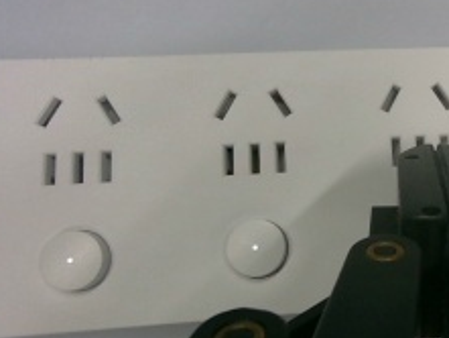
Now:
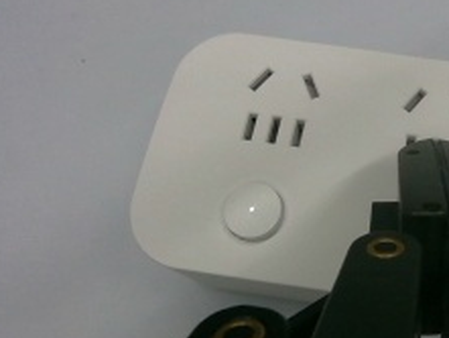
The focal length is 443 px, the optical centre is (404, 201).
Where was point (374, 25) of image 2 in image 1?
[61, 2]
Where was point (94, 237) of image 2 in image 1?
out of view
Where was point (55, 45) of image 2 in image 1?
out of view
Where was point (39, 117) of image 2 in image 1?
out of view
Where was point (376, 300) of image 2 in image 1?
on the gripper
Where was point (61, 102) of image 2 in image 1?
out of view
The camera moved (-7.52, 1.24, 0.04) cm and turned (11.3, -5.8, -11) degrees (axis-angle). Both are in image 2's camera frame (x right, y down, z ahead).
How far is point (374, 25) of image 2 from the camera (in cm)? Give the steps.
Same point in image 1: (61, 2)
Lens distortion: small
Without the rotation = (61, 2) rotated by (-11.3, 5.8, 11) degrees = (178, 60)
Disparity in x = 178 - 374 = -196 px
Pixels from centre = 178 - 404 = -226 px
Depth = (focal length × move right - pixels from centre × move ahead) / disparity = (443 × (-7.52) - (-226) × 0.04) / (-196) = (-3331.36 - (-9.04)) / (-196) = -3322.32 / (-196) = 17.0 cm
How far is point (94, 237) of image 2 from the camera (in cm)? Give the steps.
Same point in image 1: out of view, so can't triangulate
Depth ≈ 13.8 cm
